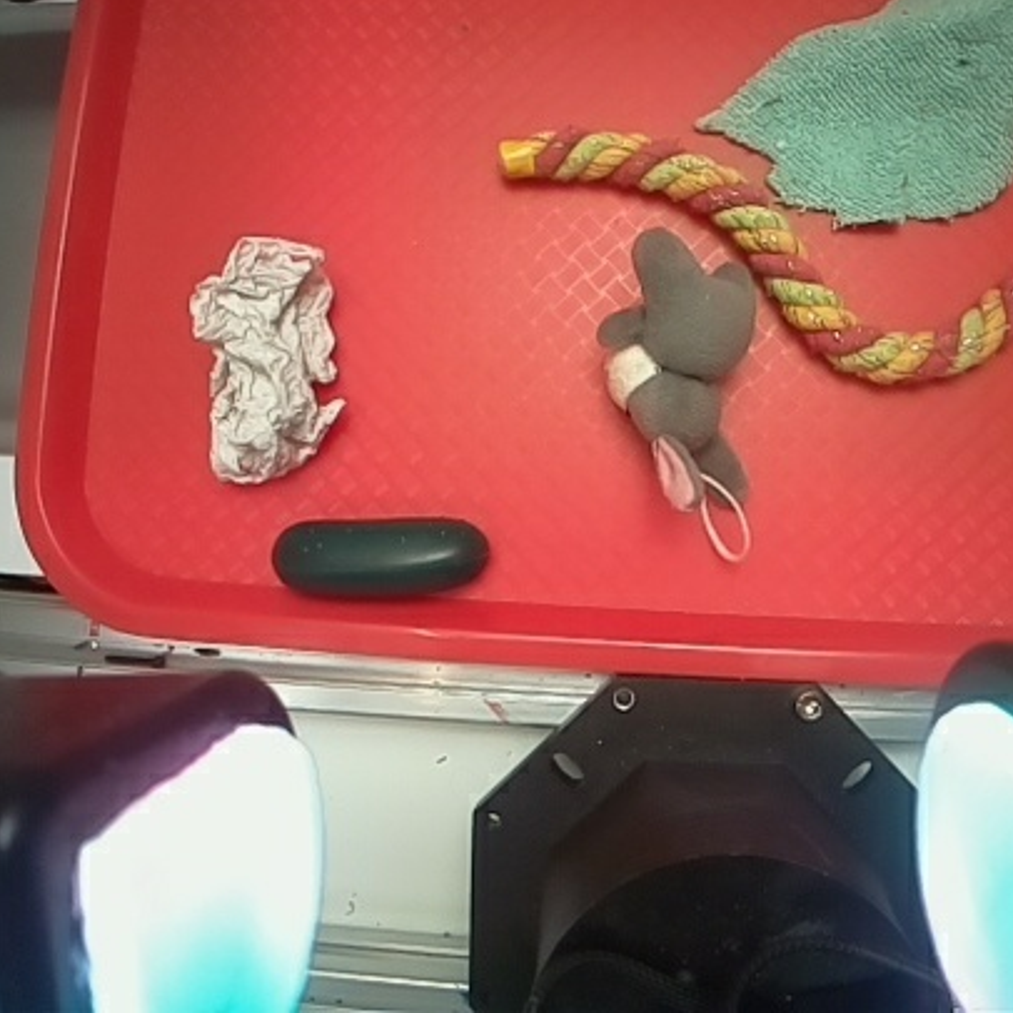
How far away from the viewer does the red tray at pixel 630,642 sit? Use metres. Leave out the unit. 0.270
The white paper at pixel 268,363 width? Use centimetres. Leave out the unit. 4.0
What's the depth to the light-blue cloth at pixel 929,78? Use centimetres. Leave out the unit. 28.6
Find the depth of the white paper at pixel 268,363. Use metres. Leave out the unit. 0.254
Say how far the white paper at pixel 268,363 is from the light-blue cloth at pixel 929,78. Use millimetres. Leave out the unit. 246
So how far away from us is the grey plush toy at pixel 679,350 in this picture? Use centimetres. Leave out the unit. 25.5
